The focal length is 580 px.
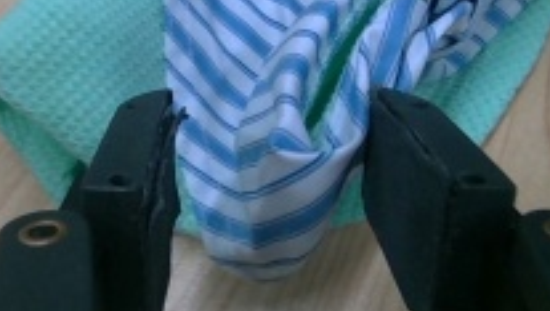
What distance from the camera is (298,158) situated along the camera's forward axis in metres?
0.095

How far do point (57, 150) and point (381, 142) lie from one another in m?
0.080

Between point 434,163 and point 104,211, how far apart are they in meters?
0.043

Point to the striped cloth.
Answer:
[288,65]

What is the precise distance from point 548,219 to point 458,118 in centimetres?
7.6

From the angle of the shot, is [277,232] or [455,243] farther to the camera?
[277,232]

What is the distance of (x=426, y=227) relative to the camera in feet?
0.262

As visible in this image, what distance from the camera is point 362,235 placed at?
143 mm

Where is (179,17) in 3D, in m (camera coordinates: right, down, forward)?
(-0.024, -0.034, 0.139)

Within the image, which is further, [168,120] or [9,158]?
[9,158]

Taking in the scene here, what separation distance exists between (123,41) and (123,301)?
3.06 inches

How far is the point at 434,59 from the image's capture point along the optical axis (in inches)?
5.60

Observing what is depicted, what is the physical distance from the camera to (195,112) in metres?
0.124

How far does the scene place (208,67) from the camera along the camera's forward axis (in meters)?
0.132

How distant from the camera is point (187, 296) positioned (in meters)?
0.138

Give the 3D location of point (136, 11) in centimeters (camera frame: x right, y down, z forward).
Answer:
(-3.5, -3.6, 14.0)

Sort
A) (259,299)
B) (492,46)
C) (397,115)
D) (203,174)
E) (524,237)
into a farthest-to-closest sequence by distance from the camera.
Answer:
(492,46)
(259,299)
(203,174)
(397,115)
(524,237)

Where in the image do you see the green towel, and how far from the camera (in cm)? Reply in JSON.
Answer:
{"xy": [110, 1], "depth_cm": 13.8}

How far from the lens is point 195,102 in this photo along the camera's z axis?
0.415 ft
